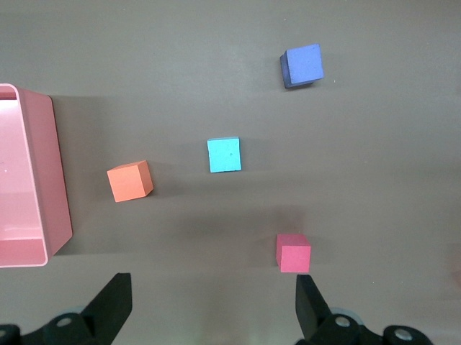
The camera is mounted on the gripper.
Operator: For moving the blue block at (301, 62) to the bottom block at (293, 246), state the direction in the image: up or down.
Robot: Down
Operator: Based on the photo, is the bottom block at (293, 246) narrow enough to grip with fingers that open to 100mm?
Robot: Yes
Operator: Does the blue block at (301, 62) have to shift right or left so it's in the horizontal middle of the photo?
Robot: Left
